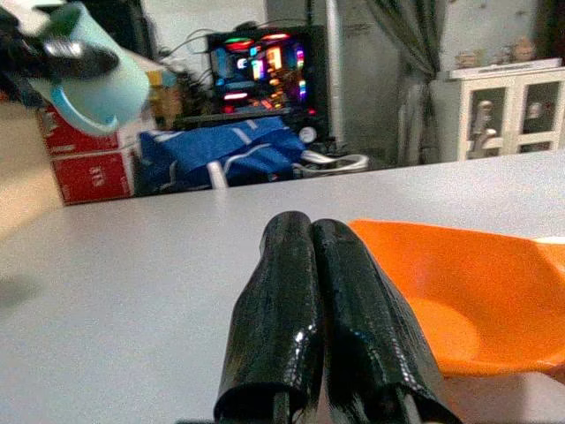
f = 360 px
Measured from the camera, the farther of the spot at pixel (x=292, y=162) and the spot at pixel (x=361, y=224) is the spot at pixel (x=292, y=162).
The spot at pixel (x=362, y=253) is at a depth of 0.07m.
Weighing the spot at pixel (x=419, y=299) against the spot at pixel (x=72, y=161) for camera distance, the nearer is the spot at pixel (x=419, y=299).
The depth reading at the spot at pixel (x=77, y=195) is 0.77m.
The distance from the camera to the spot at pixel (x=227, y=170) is 0.77m.
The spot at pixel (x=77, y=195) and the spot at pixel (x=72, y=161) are 0.07m apart.
